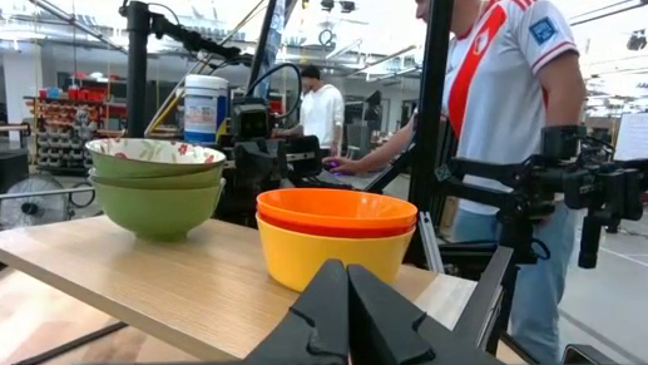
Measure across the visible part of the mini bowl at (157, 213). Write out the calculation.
True size ≈ 9.4 cm
Opposite edges: (105, 211), (214, 209)
Size in the image = sqrt((214 - 105)^2 + (211 - 209)^2) = 109 px
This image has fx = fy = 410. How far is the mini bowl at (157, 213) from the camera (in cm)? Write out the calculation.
Depth = focal length * true size / size in the image = 410 * 9.4 / 109 = 35.4 cm
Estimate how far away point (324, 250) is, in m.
0.25
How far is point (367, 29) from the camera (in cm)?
414.0
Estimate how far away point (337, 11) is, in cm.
404.9
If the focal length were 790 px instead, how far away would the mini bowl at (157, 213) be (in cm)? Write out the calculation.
Depth = focal length * true size / size in the image = 790 * 9.4 / 109 = 68.1 cm
